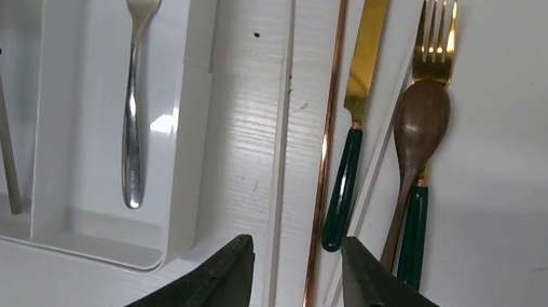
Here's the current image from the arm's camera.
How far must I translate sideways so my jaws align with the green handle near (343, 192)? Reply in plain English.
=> It comes to 2.5 cm right.
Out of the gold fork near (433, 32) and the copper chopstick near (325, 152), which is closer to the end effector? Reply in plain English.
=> Looks like the copper chopstick.
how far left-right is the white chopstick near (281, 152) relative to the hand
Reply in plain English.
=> Maybe 1.6 cm left.
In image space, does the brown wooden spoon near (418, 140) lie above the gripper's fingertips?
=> Yes.
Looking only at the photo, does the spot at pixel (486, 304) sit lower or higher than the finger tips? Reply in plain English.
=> In the photo, the spot at pixel (486, 304) appears lower than the finger tips.
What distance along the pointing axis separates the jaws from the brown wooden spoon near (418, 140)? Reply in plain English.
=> The brown wooden spoon near (418, 140) is 10.4 cm ahead.
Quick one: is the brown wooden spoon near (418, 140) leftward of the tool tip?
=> No.
